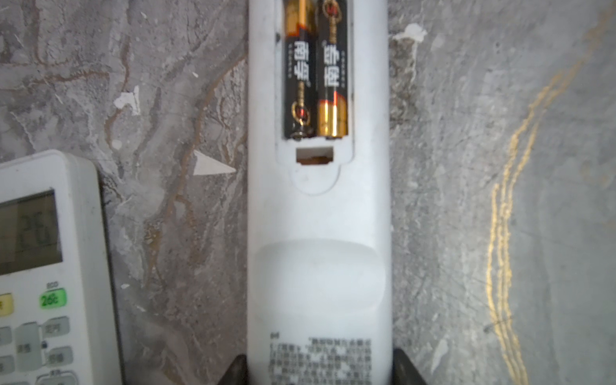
From the viewpoint of this photo, the white remote control near (318,258) is 81 mm away.
Of the surface at (557,289) and the surface at (122,204), the more remote from the camera is the surface at (122,204).
Depth comparison of the surface at (520,284) and the surface at (152,3): the farther is the surface at (152,3).
From where the picture was taken, the surface at (37,383) is about 98 mm away.
From the viewpoint of this photo, the surface at (534,66) is 95 mm away.
